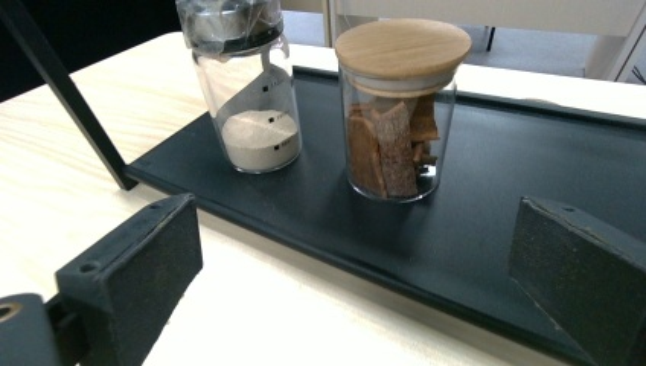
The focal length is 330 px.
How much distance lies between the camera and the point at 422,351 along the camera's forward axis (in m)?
0.15

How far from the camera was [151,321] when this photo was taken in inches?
2.37

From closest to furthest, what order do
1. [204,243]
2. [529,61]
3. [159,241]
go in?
[159,241], [204,243], [529,61]

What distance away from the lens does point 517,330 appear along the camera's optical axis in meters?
0.14

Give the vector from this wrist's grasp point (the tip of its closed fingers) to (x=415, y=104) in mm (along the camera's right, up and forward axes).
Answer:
(36, 45, 49)

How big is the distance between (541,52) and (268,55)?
7.155 ft

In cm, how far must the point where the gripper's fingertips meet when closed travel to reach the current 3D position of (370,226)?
8.6

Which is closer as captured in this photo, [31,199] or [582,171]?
[582,171]

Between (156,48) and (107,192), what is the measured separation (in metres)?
0.33

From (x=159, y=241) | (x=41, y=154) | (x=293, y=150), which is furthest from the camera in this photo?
(x=41, y=154)

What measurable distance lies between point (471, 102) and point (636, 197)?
0.424 ft

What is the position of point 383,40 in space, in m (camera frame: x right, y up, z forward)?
(0.031, 0.074, 0.171)

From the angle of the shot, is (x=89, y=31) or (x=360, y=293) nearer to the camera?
(x=360, y=293)

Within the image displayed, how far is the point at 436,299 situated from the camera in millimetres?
152

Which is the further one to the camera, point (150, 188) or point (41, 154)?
point (41, 154)

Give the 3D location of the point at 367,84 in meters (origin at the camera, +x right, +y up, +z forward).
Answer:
(0.022, 0.048, 0.160)

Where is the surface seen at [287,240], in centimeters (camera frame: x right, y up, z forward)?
(-2.0, -3.2, 18.6)

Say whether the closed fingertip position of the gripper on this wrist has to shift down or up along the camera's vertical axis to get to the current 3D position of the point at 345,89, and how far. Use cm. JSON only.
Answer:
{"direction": "up", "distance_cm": 5.7}

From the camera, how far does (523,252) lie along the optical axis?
0.09 m

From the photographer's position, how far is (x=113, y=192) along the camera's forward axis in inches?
9.81

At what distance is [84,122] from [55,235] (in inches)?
3.12

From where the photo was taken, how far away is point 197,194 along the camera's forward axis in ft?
0.73

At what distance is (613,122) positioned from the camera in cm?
24.1

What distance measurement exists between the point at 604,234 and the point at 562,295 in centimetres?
1.7

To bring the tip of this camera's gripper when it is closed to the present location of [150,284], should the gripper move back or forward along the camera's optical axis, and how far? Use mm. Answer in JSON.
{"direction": "back", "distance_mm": 53}

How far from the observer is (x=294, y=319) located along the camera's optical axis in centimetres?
16.6
